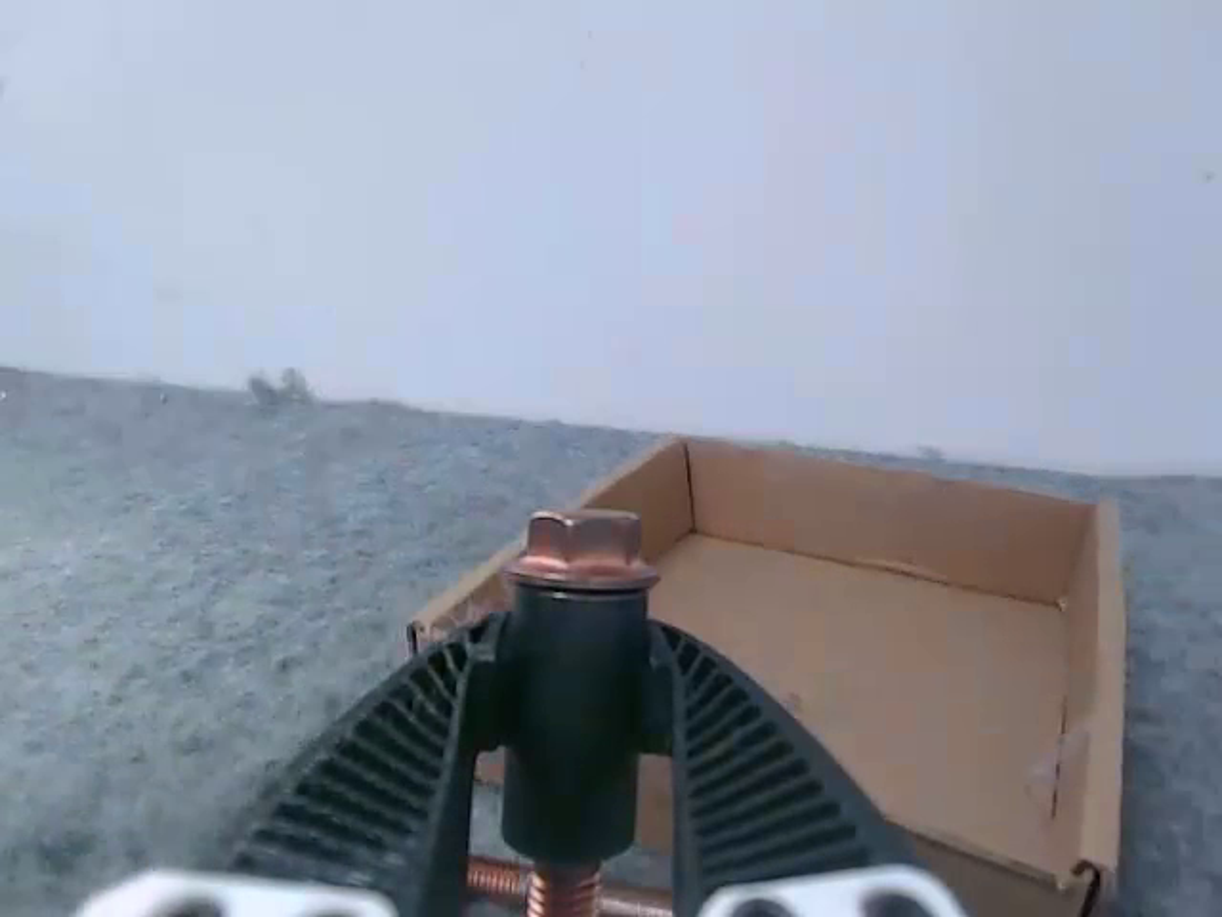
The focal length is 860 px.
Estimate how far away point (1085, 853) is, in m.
0.17
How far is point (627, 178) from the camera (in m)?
0.45
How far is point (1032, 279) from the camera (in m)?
0.41
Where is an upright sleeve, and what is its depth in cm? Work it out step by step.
Pixel: (569, 734)
Opposite edges: (497, 708), (644, 717)
Apparent size = sqrt((644 - 497)^2 + (717 - 708)^2) = 147 px
Actual size: about 2.0 cm
Depth = focal length * actual size / apparent size = 860 * 2.0 / 147 = 11.7 cm
